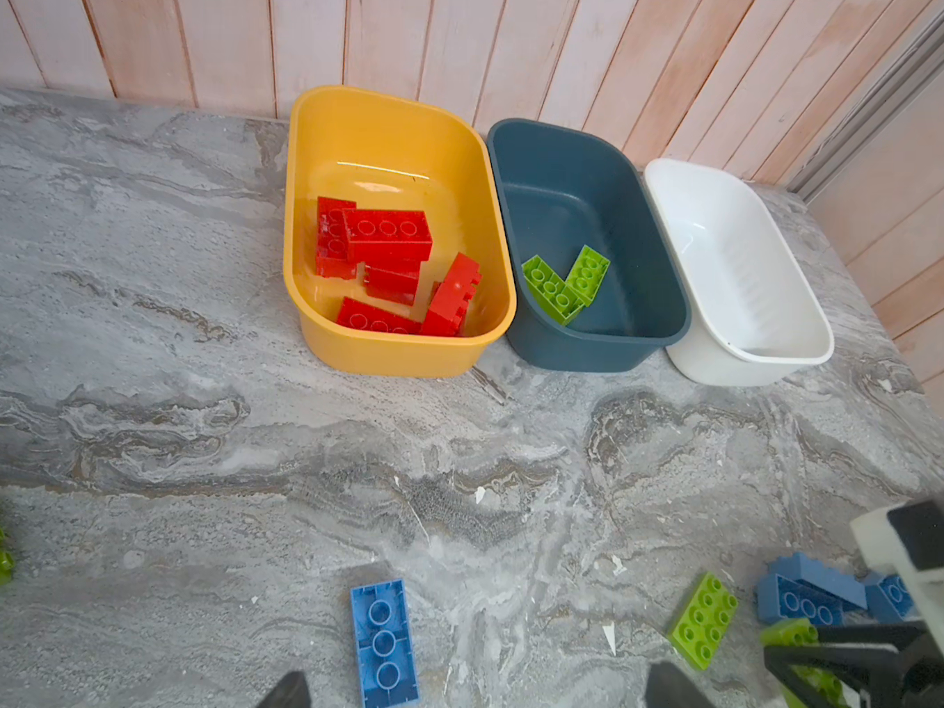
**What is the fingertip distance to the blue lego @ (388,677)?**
20.0 centimetres.

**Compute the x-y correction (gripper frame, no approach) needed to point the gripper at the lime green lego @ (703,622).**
16.3 centimetres right; 19.0 centimetres down.

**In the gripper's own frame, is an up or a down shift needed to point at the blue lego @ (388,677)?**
Down.

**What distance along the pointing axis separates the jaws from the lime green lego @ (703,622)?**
18.1 centimetres.

